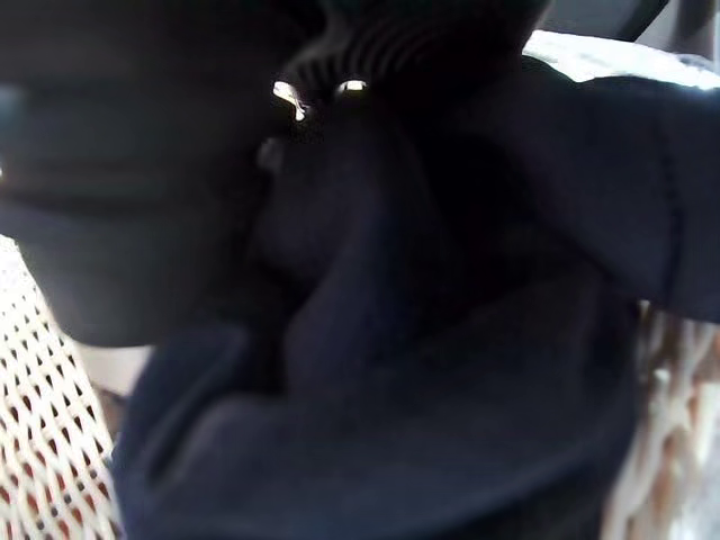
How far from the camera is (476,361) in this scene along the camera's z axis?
6.5 centimetres

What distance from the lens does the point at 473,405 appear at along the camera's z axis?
0.062m

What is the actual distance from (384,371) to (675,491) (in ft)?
0.344

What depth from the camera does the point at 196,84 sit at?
0.213ft

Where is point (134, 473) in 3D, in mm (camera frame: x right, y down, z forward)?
(-38, 34, 64)

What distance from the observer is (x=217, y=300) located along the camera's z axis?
0.071m

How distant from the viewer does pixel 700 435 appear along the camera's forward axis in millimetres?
102

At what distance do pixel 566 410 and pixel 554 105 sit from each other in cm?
5.8

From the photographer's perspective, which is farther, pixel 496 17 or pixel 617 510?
pixel 617 510

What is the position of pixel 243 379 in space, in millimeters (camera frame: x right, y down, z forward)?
(-18, 17, 66)

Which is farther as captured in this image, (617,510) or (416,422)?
(617,510)

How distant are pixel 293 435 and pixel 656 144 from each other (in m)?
0.084

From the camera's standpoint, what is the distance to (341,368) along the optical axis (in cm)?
6.4

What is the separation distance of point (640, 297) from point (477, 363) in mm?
38

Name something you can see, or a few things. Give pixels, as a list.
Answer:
- cloth (451, 371)

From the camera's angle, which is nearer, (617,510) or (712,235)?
(712,235)

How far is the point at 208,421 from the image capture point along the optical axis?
63 millimetres

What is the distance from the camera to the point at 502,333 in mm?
67
